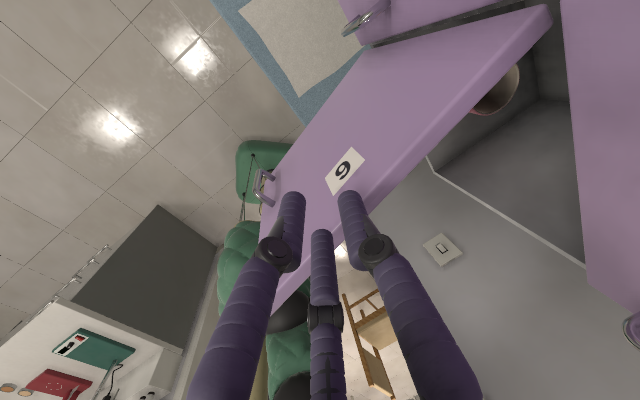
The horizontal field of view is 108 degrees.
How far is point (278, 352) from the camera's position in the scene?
415 millimetres

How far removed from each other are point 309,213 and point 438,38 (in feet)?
0.616

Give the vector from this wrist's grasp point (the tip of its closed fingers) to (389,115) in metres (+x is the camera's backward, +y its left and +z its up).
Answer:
(-0.067, -0.057, 0.085)

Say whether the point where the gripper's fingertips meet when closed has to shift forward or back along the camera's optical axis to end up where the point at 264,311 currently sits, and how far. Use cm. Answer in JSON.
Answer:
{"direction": "back", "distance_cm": 6.1}

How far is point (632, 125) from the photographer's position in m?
0.125

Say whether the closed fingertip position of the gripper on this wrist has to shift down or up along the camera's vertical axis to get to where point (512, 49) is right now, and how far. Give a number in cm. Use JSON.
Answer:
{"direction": "up", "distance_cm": 10.0}

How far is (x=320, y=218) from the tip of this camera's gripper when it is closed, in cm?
6.8

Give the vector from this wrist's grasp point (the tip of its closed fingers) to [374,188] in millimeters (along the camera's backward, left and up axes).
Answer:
(-33, -36, 22)

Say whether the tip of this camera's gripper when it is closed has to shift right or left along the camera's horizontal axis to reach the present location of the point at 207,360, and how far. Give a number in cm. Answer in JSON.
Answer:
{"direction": "left", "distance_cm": 2.7}

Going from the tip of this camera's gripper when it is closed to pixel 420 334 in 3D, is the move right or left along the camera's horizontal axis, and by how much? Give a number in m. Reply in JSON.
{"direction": "right", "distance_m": 0.024}

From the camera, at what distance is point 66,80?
4.457ft

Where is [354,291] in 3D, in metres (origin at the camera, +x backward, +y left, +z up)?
(-2.635, -0.388, -1.030)

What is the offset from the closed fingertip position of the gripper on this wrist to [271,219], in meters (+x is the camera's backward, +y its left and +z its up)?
(-0.172, 0.064, -0.011)

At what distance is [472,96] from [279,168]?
0.322 meters

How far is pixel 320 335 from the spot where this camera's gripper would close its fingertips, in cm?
5.3

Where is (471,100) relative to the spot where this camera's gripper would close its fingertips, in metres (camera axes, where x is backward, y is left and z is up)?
(-0.014, -0.091, 0.075)

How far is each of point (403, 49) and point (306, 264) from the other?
0.794ft

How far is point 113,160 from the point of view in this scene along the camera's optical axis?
1598 millimetres

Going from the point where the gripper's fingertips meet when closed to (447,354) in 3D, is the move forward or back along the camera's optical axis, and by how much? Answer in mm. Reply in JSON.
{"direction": "back", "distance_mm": 75}

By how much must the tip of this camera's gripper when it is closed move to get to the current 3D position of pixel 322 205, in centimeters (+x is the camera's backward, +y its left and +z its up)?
(-7.8, -0.1, 0.9)
